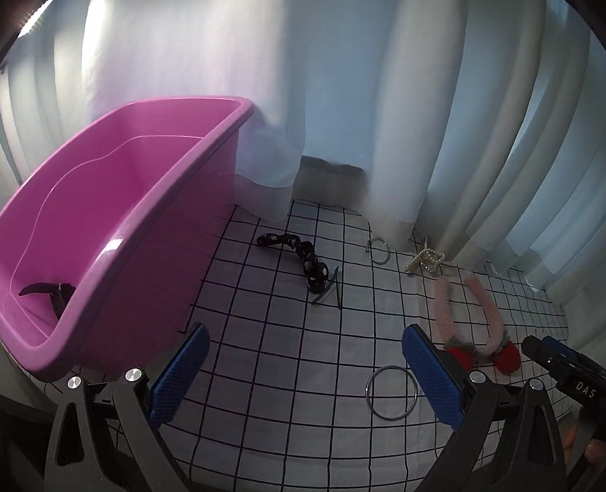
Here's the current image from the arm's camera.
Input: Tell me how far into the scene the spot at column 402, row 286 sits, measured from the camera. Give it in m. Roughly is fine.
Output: Approximately 0.35 meters.
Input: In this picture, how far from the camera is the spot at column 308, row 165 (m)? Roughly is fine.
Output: Approximately 0.39 meters.
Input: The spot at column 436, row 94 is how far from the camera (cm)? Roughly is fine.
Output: Approximately 19 centimeters.
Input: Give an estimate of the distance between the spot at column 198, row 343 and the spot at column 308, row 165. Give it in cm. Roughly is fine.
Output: Approximately 35 centimeters.
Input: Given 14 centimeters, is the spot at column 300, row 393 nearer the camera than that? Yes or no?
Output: No.
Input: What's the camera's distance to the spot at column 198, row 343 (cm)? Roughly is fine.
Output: Approximately 9 centimeters.
